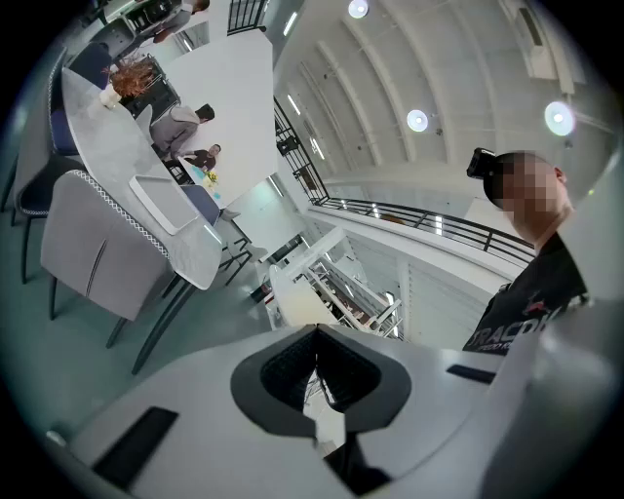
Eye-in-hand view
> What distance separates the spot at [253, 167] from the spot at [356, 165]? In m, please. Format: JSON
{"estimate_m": 5.06}
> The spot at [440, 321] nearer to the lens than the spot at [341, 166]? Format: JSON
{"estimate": true}
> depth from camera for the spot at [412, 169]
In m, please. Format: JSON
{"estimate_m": 4.04}
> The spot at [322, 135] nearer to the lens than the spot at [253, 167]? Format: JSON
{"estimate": false}
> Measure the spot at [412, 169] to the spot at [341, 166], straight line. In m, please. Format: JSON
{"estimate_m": 3.52}
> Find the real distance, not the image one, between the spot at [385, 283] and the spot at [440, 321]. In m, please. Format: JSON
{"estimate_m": 1.63}
